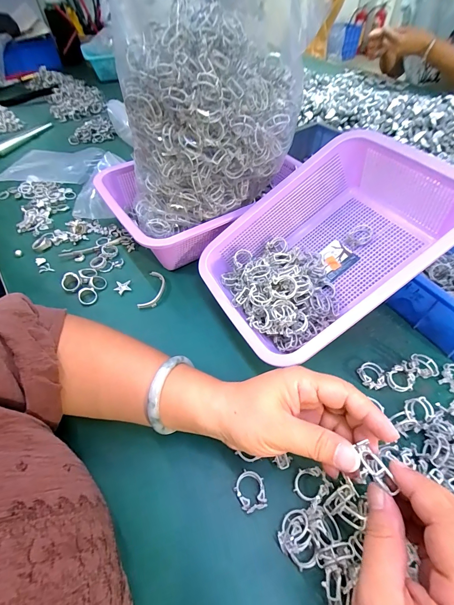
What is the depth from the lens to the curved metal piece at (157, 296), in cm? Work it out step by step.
Opposite edges: (159, 272), (144, 309)
True span parallel to the image plane ≈ 5.6 cm
Apparent span = √((159 − 144)² + (309 − 272)²) = 40 px
Focal length ≈ 290 px
Depth = focal length × true span / apparent span = 290 × 5.6 / 40 = 40.6 cm
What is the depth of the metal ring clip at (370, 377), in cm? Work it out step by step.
Opposite edges: (356, 372), (385, 372)
True span parallel to the image plane ≈ 3.1 cm
Apparent span = 385 − 356 = 29 px
Depth = focal length × true span / apparent span = 290 × 3.1 / 29 = 31.0 cm
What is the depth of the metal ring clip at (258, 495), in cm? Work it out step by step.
Opposite edges: (249, 470), (249, 514)
True span parallel to the image plane ≈ 3.9 cm
Apparent span = 514 − 470 = 44 px
Depth = focal length × true span / apparent span = 290 × 3.9 / 44 = 25.7 cm
